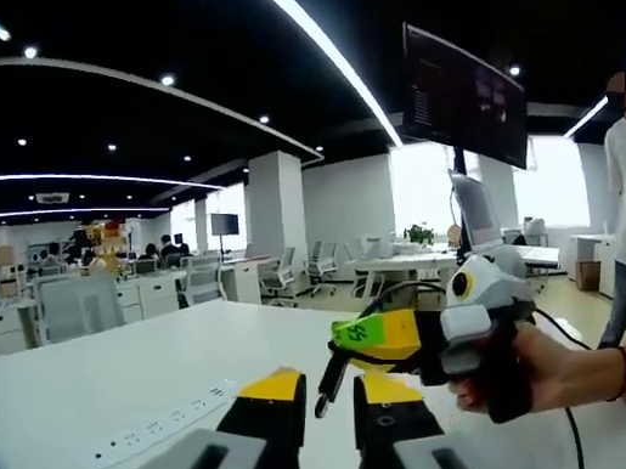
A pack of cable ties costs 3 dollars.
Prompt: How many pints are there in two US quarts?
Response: There are four pints in two US quarts.

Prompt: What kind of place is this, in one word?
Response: Office

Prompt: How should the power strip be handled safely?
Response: Keep it dry and don't overload it

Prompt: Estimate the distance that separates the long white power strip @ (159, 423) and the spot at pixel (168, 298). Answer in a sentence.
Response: The Euclidean distance from the long white power strip @ (159, 423) to the spot at pixel (168, 298) measures 2.15 m.

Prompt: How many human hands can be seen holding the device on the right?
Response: One hand

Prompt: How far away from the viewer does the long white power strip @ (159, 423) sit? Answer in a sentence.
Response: The camera is separated from the long white power strip @ (159, 423) by 0.23 m.

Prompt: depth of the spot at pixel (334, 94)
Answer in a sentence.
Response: By my estimate, the spot at pixel (334, 94) is 3.14 m from the camera.

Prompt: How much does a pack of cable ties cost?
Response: 3 dollars

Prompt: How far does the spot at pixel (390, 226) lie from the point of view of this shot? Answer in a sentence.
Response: Along the camera's viewing axis, the spot at pixel (390, 226) is 4.79 m out.

